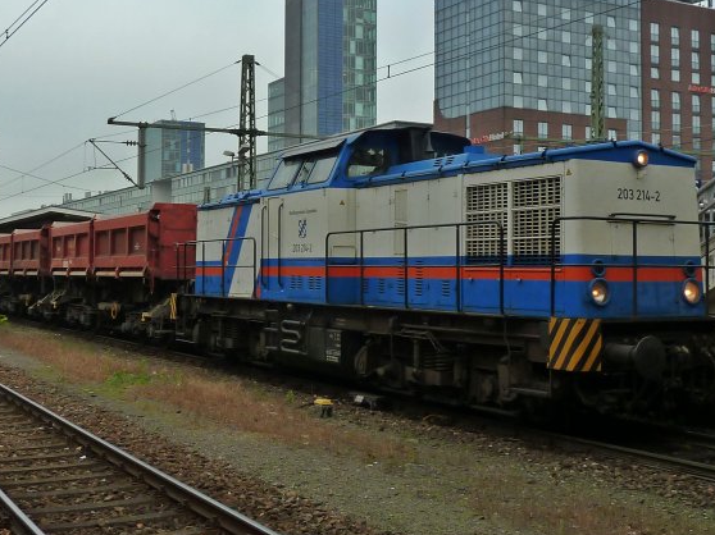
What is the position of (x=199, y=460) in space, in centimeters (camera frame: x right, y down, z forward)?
(-154, 187, 893)

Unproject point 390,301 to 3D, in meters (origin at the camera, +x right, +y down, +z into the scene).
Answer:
(0.43, 0.44, 12.09)

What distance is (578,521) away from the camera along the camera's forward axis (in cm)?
681

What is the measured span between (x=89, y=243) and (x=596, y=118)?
12729mm

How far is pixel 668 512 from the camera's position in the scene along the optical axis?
23.7 feet

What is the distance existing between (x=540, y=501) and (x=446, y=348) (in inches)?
144

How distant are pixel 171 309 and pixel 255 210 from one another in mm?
4292

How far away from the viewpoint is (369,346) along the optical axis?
1239 cm

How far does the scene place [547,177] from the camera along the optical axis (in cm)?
980

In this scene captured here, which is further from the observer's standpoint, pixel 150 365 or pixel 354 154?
pixel 150 365

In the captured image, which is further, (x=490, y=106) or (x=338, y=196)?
(x=490, y=106)

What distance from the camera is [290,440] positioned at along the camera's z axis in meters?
9.88

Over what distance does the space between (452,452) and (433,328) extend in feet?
5.93

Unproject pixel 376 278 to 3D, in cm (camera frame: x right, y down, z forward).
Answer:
(25, 14, 1231)

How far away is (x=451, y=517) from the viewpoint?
6.94 m

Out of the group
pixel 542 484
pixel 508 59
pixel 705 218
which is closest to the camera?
pixel 542 484

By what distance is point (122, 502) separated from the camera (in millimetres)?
7371

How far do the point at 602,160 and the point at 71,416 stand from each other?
7.13 meters

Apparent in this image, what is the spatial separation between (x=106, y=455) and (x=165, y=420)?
2.36 meters

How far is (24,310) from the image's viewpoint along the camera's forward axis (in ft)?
102

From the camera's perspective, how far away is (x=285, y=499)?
7.41 metres

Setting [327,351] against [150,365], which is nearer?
[327,351]

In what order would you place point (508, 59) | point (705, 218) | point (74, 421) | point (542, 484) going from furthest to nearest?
point (508, 59) > point (705, 218) > point (74, 421) > point (542, 484)
